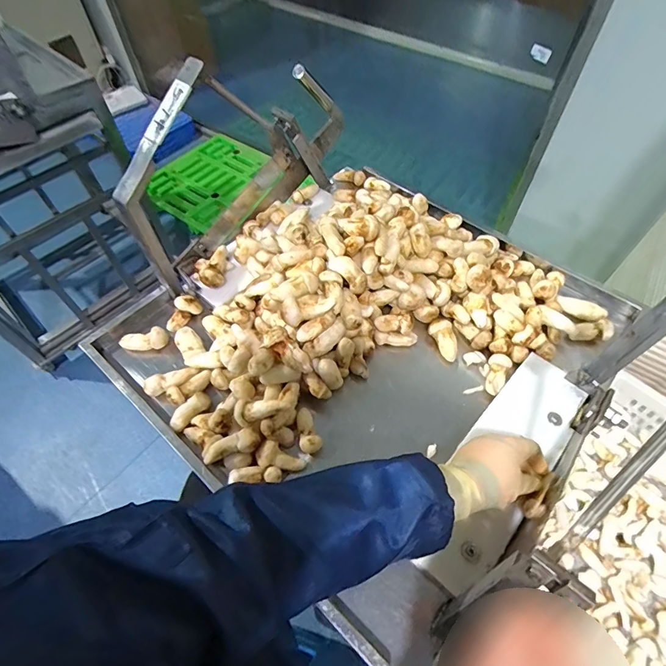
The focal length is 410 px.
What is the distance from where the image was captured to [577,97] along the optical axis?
105.4cm

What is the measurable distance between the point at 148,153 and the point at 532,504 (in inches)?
23.94

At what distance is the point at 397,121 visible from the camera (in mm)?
2001

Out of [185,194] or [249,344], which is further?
[185,194]

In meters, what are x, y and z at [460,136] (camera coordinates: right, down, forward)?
(0.617, -0.949, 1.968)

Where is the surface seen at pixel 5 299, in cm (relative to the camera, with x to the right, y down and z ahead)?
(-137.1, -14.2, 170.9)

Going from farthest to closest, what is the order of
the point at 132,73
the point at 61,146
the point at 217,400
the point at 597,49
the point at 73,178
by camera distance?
1. the point at 132,73
2. the point at 73,178
3. the point at 61,146
4. the point at 597,49
5. the point at 217,400

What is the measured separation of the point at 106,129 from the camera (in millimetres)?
1091

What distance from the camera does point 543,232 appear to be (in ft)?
4.342

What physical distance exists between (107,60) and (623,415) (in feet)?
7.119

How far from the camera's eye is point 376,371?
0.599 m

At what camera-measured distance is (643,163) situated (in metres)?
1.058

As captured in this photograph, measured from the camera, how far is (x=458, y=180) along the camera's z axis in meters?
1.775

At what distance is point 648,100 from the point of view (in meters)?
0.999

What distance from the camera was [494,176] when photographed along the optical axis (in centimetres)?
172.9

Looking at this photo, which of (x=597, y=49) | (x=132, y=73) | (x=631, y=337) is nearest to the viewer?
(x=631, y=337)

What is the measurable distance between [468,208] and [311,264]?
140.1 cm

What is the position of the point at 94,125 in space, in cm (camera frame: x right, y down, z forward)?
(-61.3, -53.2, 104.7)

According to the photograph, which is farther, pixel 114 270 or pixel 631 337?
pixel 114 270

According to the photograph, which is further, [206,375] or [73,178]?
[73,178]

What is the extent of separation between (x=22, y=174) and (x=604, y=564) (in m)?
1.548

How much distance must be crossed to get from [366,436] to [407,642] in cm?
21.8

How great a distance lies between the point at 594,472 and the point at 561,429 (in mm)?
300
